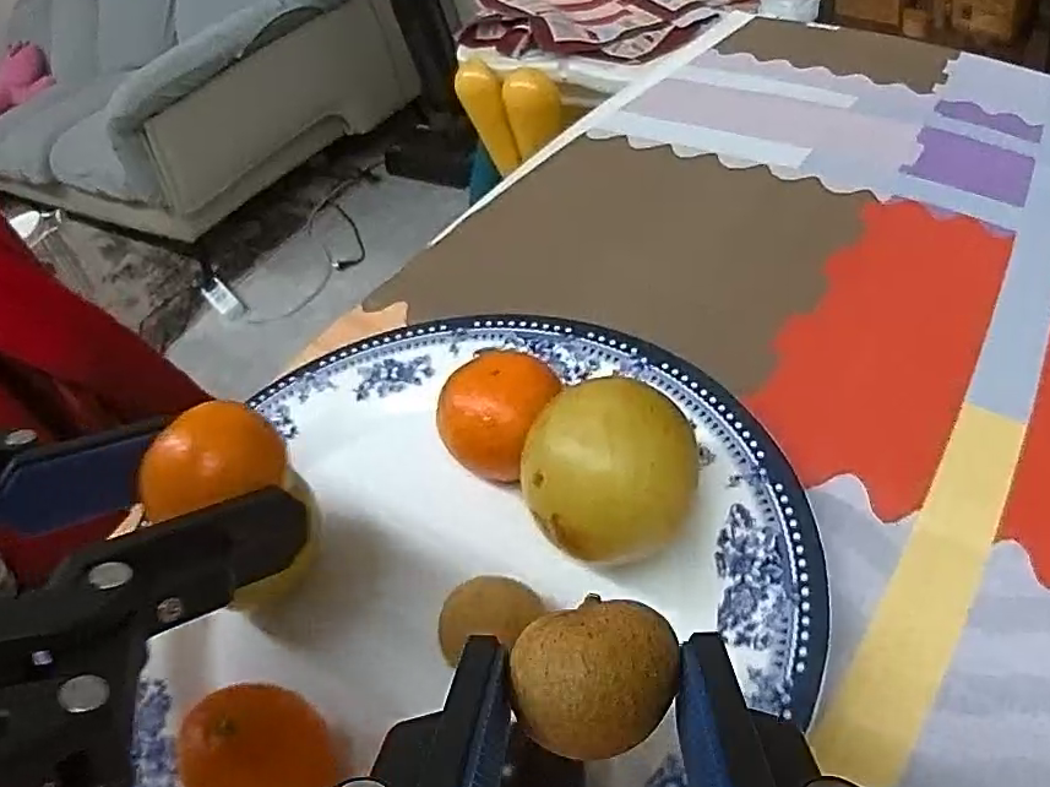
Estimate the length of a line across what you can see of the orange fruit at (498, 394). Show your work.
Actual size ≈ 3.7 cm
Edge pixels: (465, 466), (519, 352)
Size in pixels = √((519 − 465)² + (466 − 352)²) = 126 px
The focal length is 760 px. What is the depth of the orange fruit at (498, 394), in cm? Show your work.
Depth = focal length × actual size ÷ size in pixels = 760 × 3.7 ÷ 126 = 22.3 cm
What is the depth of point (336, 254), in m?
1.693
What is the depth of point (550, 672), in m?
0.105
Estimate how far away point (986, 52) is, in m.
0.988
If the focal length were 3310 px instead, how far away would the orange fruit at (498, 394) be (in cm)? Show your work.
Depth = focal length × actual size ÷ size in pixels = 3310 × 3.7 ÷ 126 = 97.2 cm
